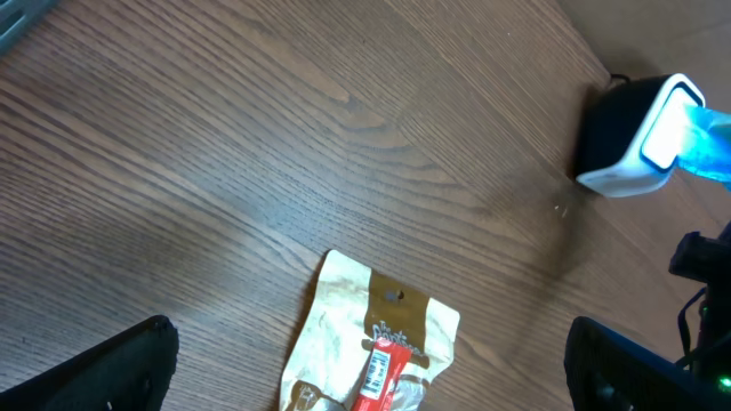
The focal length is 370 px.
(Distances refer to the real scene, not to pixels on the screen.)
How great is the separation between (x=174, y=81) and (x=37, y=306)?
0.501 feet

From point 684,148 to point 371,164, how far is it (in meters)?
0.35

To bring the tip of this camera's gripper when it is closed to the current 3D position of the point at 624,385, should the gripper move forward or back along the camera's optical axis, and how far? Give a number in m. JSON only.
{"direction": "back", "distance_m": 0.026}

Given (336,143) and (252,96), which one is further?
(336,143)

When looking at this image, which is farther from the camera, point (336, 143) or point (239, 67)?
point (336, 143)

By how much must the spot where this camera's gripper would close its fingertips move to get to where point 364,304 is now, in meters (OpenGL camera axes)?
(-0.001, -0.043, -0.196)

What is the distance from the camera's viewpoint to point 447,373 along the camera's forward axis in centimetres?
34.8

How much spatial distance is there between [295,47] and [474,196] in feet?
0.69

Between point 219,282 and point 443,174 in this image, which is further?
point 443,174

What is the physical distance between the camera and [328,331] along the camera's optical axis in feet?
0.90

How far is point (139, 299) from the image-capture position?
0.23m

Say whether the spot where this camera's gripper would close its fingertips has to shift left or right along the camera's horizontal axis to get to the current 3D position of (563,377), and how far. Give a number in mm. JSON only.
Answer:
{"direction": "right", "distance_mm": 47}

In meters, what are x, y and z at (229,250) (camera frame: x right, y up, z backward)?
(-0.095, -0.030, -0.254)

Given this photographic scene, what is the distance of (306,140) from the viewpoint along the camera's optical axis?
0.917 ft

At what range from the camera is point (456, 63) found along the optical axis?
0.35 metres

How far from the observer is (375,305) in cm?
29.6

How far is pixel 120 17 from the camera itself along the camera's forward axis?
0.730 feet

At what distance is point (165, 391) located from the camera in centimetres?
8.3

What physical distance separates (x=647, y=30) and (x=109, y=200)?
1.742 feet

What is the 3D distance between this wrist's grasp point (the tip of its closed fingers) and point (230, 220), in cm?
18.6

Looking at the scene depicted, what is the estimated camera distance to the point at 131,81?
0.23 m

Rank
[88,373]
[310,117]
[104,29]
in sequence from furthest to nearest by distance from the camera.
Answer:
1. [310,117]
2. [104,29]
3. [88,373]

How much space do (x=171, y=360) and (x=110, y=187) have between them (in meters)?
0.18

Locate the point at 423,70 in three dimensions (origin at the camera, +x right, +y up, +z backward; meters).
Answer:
(0.050, 0.121, -0.330)

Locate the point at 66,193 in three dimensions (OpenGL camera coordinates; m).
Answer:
(-0.173, 0.007, -0.212)

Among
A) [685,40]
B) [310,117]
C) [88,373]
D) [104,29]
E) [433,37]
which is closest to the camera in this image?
[88,373]

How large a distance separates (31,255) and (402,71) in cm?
28.5
